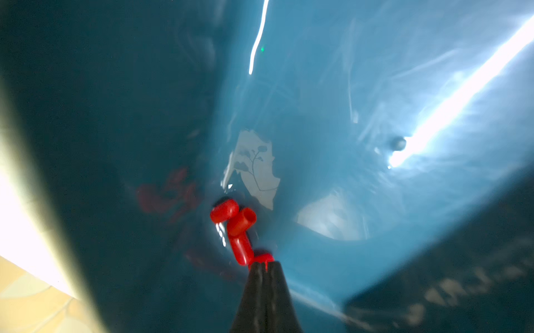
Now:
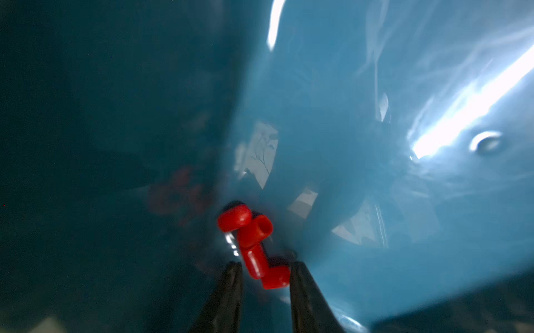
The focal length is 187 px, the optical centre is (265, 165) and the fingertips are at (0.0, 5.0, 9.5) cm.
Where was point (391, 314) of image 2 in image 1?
[357, 291]
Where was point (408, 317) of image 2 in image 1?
[371, 291]
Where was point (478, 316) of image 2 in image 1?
[424, 281]
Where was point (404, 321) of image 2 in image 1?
[369, 295]
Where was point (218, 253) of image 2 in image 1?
[209, 242]
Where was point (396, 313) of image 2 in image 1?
[361, 289]
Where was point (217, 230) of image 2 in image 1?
[209, 222]
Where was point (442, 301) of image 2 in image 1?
[394, 272]
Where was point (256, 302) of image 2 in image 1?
[237, 284]
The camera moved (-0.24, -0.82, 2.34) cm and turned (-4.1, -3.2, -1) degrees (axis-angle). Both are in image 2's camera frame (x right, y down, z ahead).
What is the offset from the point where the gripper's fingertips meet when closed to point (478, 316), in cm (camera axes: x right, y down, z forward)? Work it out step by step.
Match in image 1: (424, 281)
Lens distortion: small
Without the rotation = (424, 281) rotated by (4.1, 3.2, 1) degrees = (434, 271)
Shift in y = 271 − 316 = -45 px
Pixels from centre = 271 − 165 = 106 px
Depth = (focal length × move down − pixels from centre × move ahead) ÷ shift = (187 × (-0.82) − 106 × 2.34) ÷ (-45) = (-153.34 − 248.04) ÷ (-45) = -401.38 ÷ (-45) = 8.9 cm
Right of the camera ≈ 10.2 cm
Down from the camera ≈ 6.8 cm
From the fingertips = (right, down, depth) − fingertips = (10.2, 6.8, 8.9) − (0.0, 5.0, 9.5) = (10.2, 1.8, -0.6) cm
Would the fingertips close on that exact spot? no
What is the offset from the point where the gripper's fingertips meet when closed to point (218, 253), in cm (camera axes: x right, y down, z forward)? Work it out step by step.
Match in image 1: (209, 242)
Lens distortion: small
Without the rotation = (209, 242) rotated by (4.1, 3.2, 1) degrees = (220, 225)
Shift in y = 225 − 253 = -28 px
Pixels from centre = 225 − 165 = 60 px
Depth = (focal length × move down − pixels from centre × move ahead) ÷ shift = (187 × (-0.82) − 60 × 2.34) ÷ (-28) = (-153.34 − 140.4) ÷ (-28) = -293.74 ÷ (-28) = 10.5 cm
Right of the camera ≈ -2.7 cm
Down from the camera ≈ 4.6 cm
From the fingertips = (right, down, depth) − fingertips = (-2.7, 4.6, 10.5) − (0.0, 5.0, 9.5) = (-2.7, -0.4, 1.0) cm
Would the fingertips close on that exact spot? maybe
